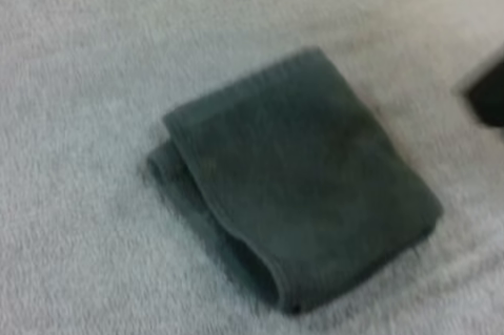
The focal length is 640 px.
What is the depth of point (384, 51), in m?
0.500
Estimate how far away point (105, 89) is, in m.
0.395
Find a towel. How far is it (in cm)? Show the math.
Location: (287, 178)
Endpoints: (219, 90), (364, 279)
Apparent size = √((364 - 219)² + (279 - 90)²) = 238 px
True size ≈ 15.2 cm
Distance = focal length × true size / apparent size = 640 × 15.2 / 238 = 40.9 cm
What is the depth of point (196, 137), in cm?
39.0
